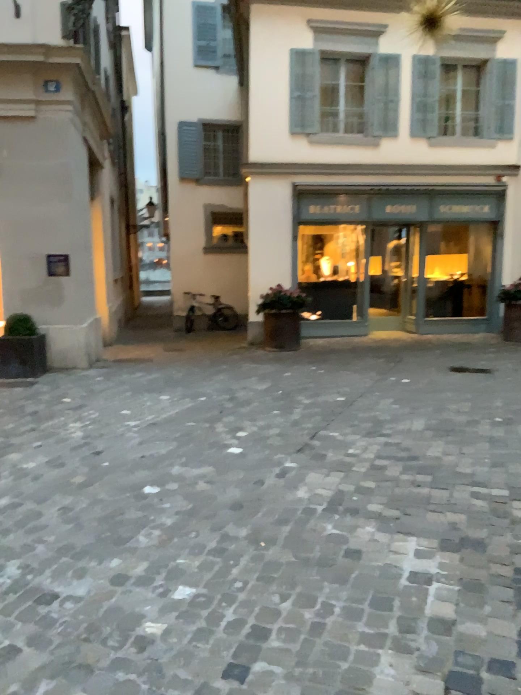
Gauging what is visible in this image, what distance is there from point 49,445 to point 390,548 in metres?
2.69

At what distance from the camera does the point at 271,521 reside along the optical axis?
302cm

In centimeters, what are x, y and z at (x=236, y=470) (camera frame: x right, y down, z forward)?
(-15, 84, 375)

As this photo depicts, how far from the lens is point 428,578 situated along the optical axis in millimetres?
2457

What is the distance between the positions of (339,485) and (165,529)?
42.9 inches

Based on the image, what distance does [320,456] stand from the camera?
400 centimetres

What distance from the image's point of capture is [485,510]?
3068 millimetres

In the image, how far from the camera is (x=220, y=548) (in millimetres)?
2748

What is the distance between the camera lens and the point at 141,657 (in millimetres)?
2023

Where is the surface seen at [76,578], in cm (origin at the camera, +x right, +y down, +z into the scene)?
(-79, 103, 251)

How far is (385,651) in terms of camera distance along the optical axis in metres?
2.03

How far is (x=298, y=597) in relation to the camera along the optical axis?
234 centimetres

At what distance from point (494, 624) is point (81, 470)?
2.60 m

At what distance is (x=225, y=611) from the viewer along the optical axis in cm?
227

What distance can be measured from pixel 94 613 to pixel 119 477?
139 centimetres

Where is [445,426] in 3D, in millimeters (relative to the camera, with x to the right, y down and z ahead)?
(1478, 687, 4617)
